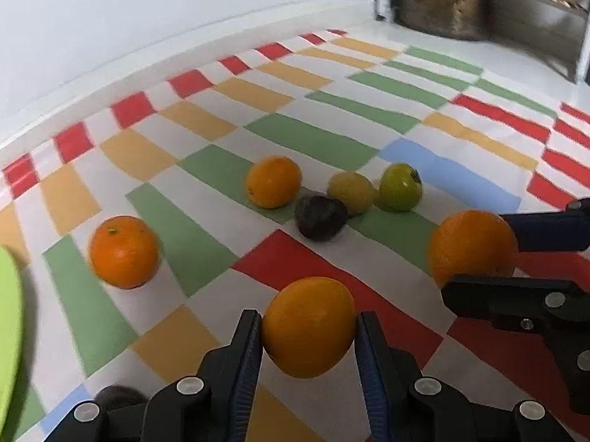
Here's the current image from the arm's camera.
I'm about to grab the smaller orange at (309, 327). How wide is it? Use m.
About 0.031 m.
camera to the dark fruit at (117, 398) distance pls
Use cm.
About 11.4 cm.
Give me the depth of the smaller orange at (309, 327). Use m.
About 0.108 m.
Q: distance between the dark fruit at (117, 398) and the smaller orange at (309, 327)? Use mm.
About 85 mm.
